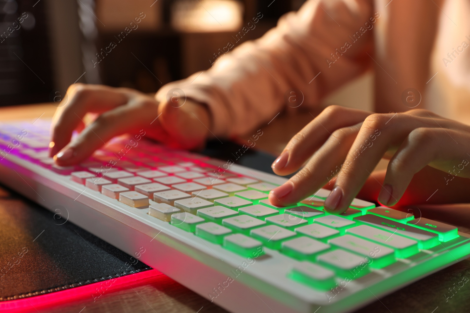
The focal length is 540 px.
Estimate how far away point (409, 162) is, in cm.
24.6
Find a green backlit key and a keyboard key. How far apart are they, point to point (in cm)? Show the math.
Green backlit key: pixel (386, 240), depth ≈ 21.7 cm
Keyboard key: pixel (401, 230), depth ≈ 22.7 cm
Offset in the image plane ≈ 0.9 cm
Depth offset = 22.7 − 21.7 = 1.0 cm
Straight-line distance = √(offset in the image plane² + depth offset²) = √(0.9² + 1.0²) = 1.3 cm
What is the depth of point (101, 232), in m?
0.26
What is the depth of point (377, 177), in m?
0.29
